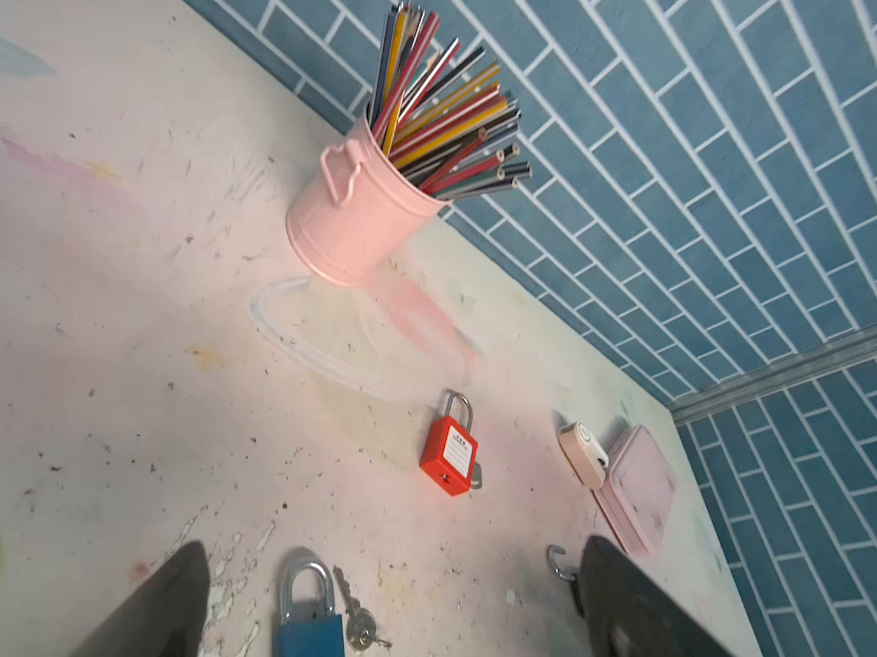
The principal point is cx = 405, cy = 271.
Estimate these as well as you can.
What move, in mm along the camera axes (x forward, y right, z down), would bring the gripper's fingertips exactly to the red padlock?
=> (242, 45, 60)
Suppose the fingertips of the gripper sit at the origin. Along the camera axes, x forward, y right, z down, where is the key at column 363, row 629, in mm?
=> (160, -15, 125)
